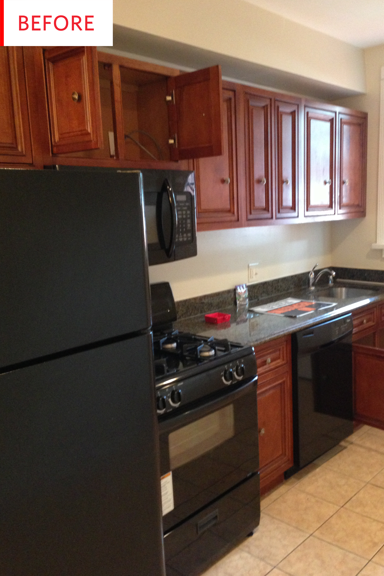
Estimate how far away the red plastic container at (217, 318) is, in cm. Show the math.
Edge pixels: (204, 318), (230, 318)
Actual size ~ 14.6 cm
Apparent size = 230 - 204 = 26 px
Focal length ~ 460 px
Depth = focal length * actual size / apparent size = 460 * 14.6 / 26 = 258.3 cm
